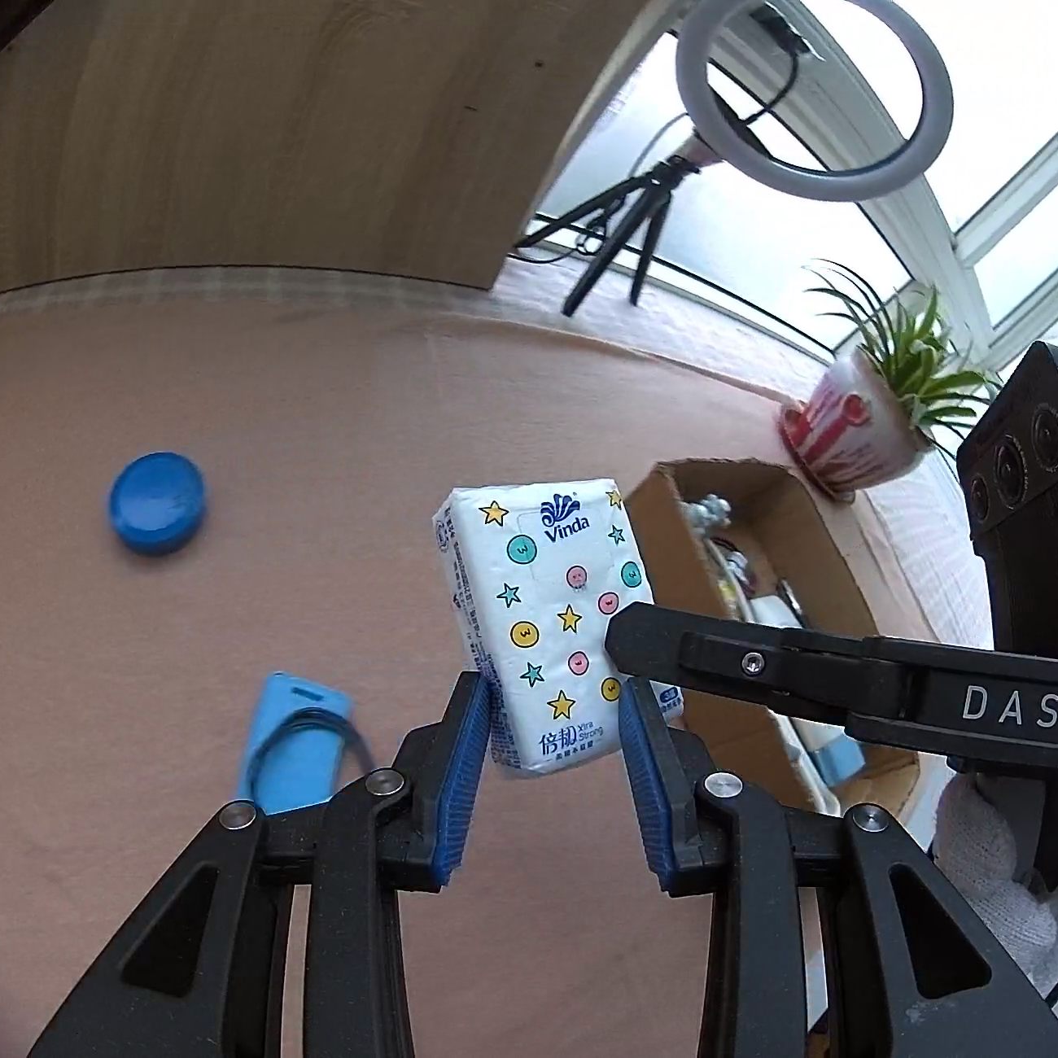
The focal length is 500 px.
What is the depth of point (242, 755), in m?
0.154
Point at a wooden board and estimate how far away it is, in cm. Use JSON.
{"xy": [397, 137], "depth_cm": 25.1}
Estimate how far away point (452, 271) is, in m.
0.368
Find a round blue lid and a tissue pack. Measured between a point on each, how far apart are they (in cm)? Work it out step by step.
Round blue lid: pixel (157, 494), depth ≈ 16.9 cm
Tissue pack: pixel (542, 563), depth ≈ 11.5 cm
Gap across the image ≈ 17.5 cm
Depth gap = 16.9 - 11.5 = 5.4 cm
Total distance = √(gap across the image² + depth gap²) = √(17.5² + 5.4²) = 18.3 cm
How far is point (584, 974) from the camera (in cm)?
16.9
